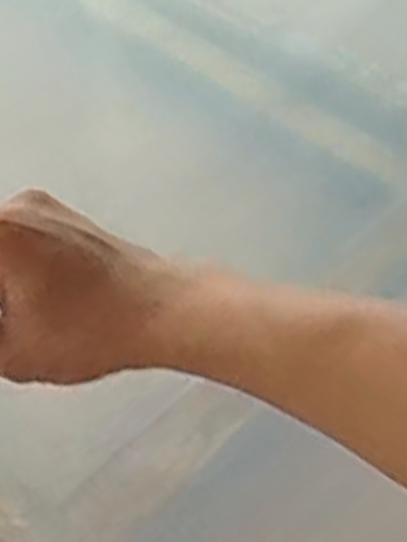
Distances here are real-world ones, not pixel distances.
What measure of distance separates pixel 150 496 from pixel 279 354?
16.0 centimetres

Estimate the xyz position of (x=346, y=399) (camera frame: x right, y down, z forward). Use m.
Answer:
(0.050, 0.045, 0.356)

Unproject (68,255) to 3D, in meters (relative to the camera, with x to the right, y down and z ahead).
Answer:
(-0.056, -0.007, 0.395)

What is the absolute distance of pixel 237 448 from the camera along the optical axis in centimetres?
51.2

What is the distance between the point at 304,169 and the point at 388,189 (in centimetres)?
5.9

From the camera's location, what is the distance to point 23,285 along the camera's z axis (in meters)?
0.401

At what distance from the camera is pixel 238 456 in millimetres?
510

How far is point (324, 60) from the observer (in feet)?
2.381

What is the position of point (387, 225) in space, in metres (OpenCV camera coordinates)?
(0.124, -0.032, 0.661)

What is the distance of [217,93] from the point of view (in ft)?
2.315

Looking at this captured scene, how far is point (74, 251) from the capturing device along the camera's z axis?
0.396 m

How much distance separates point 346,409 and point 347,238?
32.1 centimetres

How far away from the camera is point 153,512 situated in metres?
0.487

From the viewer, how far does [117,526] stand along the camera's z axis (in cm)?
47.9

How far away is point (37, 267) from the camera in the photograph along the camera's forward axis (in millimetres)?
398
